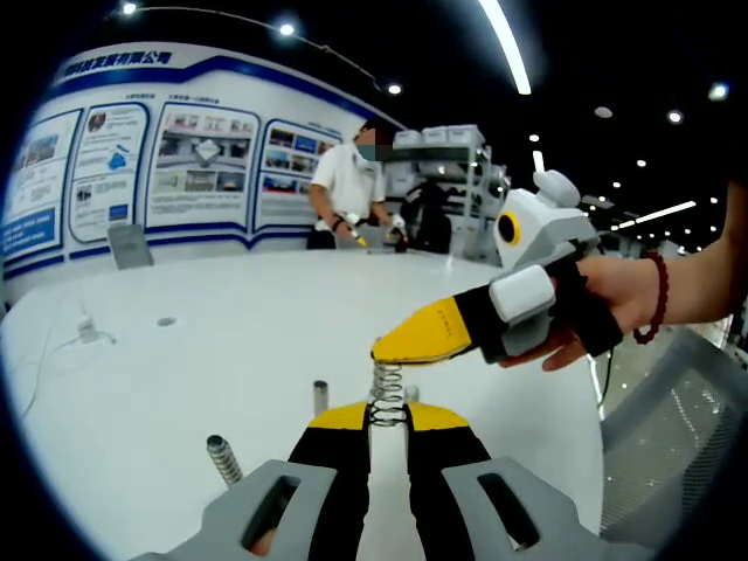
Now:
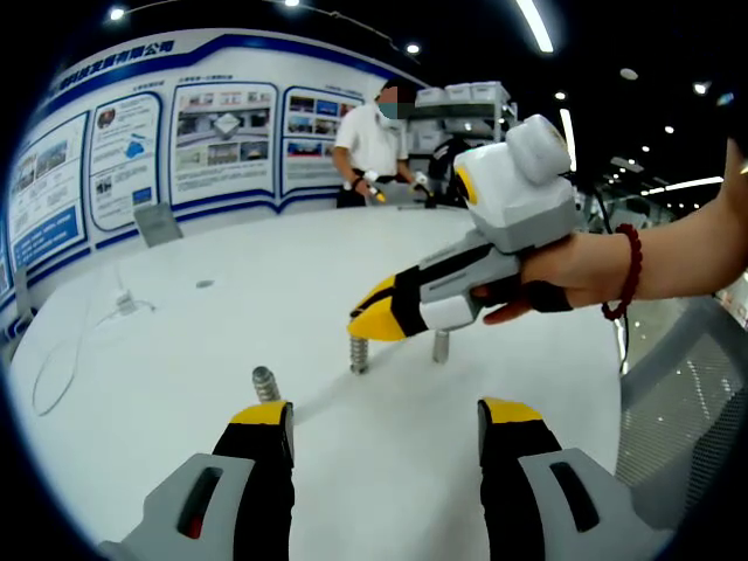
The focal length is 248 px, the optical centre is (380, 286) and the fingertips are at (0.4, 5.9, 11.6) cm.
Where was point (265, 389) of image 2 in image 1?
[222, 459]
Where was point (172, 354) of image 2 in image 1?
[131, 396]
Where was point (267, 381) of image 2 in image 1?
[222, 451]
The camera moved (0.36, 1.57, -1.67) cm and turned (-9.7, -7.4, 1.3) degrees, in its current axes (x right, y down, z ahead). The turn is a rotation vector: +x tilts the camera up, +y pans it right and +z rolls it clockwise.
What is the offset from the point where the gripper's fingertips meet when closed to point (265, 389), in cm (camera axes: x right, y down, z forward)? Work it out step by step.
In image 1: (222, 459)
Lens distortion: too large to triangulate
Depth by eye ~ 13.9 cm
Right of the camera ~ -7.5 cm
Down from the camera ~ 6.7 cm
From the fingertips = (right, down, depth) - fingertips = (-7.5, 6.7, 13.9) - (0.4, 5.9, 11.6) = (-7.9, 0.8, 2.3) cm
Is that point where the fingertips would close? no
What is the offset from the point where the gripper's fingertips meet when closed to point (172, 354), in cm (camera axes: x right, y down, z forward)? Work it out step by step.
In image 1: (131, 396)
Lens distortion: too large to triangulate
Depth by eye ~ 20.7 cm
Right of the camera ~ -24.6 cm
Down from the camera ~ 8.0 cm
From the fingertips = (right, down, depth) - fingertips = (-24.6, 8.0, 20.7) - (0.4, 5.9, 11.6) = (-25.0, 2.1, 9.1) cm
Is that point where the fingertips would close? no
